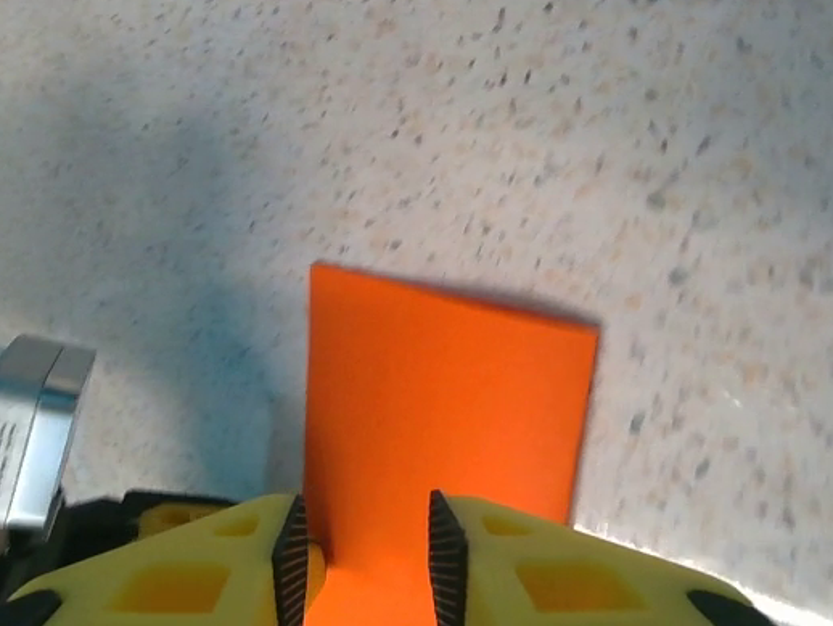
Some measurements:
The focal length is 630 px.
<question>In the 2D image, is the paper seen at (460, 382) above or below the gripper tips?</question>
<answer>above</answer>
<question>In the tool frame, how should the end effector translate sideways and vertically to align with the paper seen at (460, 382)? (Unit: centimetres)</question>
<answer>right 2.7 cm, down 3.0 cm</answer>
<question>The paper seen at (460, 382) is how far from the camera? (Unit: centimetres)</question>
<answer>17.9 cm</answer>
